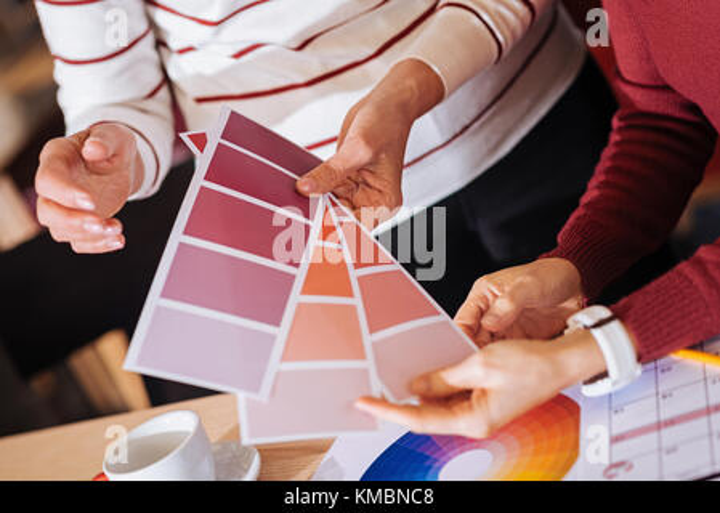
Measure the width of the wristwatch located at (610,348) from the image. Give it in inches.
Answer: 1.8 inches.
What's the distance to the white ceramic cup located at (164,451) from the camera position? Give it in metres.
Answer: 0.855 metres.
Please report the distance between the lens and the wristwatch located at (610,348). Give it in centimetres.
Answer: 81.8 centimetres.
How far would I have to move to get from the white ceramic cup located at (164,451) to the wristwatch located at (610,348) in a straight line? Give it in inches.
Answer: 13.3 inches.
